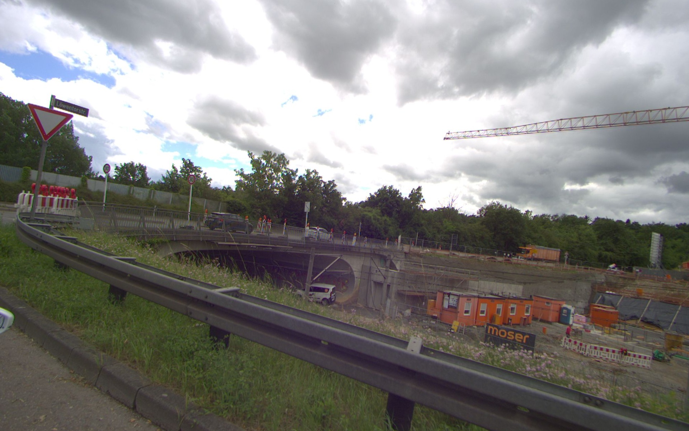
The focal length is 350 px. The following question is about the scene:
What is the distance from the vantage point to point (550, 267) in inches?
2331

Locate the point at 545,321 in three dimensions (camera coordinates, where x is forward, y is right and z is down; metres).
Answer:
(45.08, 25.44, 11.82)

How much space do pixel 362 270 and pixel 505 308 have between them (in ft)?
52.1

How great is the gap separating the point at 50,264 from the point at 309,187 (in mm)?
46805

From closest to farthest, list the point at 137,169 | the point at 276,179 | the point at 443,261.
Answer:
the point at 443,261, the point at 276,179, the point at 137,169

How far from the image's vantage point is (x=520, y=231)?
73.1 meters

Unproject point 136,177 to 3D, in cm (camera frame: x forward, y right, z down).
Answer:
(7149, -4232, -931)

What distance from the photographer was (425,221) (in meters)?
69.0

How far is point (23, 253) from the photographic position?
6.70 metres

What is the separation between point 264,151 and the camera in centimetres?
5000

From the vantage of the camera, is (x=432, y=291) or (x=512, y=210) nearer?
(x=432, y=291)

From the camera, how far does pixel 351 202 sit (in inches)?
2494

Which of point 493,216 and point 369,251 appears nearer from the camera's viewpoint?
point 369,251

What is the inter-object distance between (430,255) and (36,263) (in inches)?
1757

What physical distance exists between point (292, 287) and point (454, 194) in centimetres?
4836

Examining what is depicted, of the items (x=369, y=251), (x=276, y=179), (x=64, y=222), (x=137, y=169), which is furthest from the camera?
(x=137, y=169)

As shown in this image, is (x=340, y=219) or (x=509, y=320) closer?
(x=509, y=320)

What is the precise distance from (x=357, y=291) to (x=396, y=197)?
107ft

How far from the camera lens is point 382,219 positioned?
6109 cm

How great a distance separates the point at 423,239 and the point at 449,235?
683 centimetres

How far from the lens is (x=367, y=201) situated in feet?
227

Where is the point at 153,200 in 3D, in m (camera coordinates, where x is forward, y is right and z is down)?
(35.65, -19.40, -2.36)

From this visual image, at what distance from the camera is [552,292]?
180 ft
